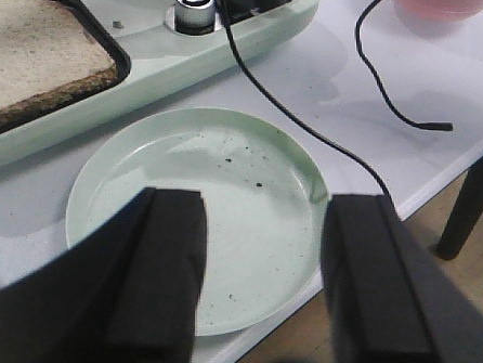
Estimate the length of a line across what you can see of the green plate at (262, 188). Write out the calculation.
True size ≈ 18.2 cm
Edges: (108, 141), (310, 281)
Size in pixels = sqrt((310 - 108)^2 + (281 - 141)^2) = 246 px
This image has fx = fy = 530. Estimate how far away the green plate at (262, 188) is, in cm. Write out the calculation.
Distance from the camera = focal length * true size / size in pixels = 530 * 18.2 / 246 = 39.2 cm
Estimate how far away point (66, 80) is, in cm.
36.5
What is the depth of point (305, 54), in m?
0.535
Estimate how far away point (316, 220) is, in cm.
39.4
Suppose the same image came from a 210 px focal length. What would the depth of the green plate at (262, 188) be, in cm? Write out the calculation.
Distance from the camera = focal length * true size / size in pixels = 210 * 18.2 / 246 = 15.5 cm
